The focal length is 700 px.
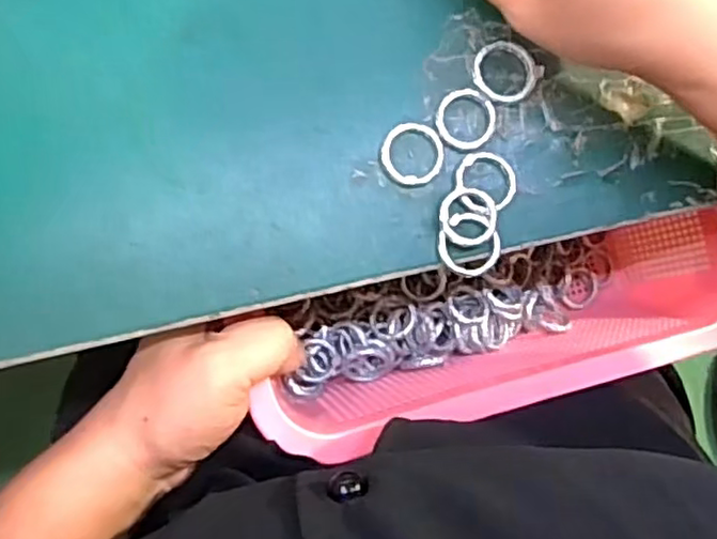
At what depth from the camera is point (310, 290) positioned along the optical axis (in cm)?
26.6

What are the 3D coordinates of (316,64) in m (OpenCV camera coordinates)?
(-0.016, -0.081, 0.271)

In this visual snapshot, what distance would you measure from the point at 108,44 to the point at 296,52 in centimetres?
7.0

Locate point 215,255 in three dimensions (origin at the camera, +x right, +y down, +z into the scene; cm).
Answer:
(-5.4, -0.6, 26.4)

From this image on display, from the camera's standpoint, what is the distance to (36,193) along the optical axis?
25.9 centimetres

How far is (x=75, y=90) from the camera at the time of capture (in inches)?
10.26

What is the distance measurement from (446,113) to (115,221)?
5.28 inches

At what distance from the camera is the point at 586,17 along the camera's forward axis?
0.219 metres

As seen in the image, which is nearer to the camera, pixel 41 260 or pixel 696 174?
pixel 41 260

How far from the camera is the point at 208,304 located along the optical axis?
0.261 m

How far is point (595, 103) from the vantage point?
0.922ft

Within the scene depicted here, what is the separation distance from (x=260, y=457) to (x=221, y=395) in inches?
1.36

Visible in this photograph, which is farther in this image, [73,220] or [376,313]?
[376,313]

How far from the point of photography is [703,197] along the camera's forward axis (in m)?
0.286

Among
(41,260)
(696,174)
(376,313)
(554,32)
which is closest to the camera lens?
(554,32)

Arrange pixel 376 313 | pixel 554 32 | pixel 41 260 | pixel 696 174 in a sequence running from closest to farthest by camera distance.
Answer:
pixel 554 32 < pixel 41 260 < pixel 696 174 < pixel 376 313

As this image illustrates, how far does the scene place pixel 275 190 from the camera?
26.8cm

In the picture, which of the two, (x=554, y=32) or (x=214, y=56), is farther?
(x=214, y=56)

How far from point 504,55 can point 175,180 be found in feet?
0.463

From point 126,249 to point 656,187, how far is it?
0.694ft

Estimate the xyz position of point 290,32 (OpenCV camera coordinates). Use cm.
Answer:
(-2.7, -9.3, 27.0)

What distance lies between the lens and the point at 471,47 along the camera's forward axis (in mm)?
278

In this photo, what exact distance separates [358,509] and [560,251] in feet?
0.814
